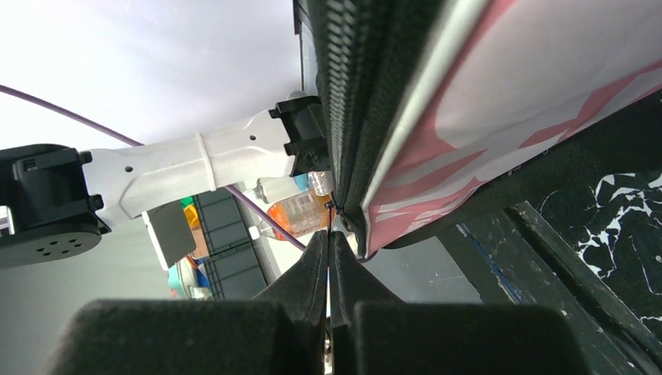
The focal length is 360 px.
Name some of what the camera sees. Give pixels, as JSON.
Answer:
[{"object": "bag", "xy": [512, 112]}]

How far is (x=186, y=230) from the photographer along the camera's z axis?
1048 mm

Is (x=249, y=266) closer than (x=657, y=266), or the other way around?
(x=657, y=266)

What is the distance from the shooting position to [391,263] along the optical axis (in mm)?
634

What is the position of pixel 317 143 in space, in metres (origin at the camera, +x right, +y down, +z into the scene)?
(-0.015, -0.048, 0.393)

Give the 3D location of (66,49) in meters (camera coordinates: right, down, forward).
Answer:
(-0.387, -0.202, 0.521)

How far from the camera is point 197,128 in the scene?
737mm

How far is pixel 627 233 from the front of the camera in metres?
0.223

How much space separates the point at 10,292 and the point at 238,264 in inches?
57.42

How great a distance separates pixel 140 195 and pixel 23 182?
0.296 feet

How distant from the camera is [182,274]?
232.2 centimetres

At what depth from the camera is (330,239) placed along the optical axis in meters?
0.129

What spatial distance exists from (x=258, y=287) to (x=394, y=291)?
1.827 meters

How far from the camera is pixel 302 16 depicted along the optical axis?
0.631m

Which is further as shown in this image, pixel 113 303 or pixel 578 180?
pixel 578 180

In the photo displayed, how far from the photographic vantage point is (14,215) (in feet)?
0.971

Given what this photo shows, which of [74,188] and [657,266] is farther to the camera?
[74,188]

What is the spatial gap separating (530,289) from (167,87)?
63.0 centimetres
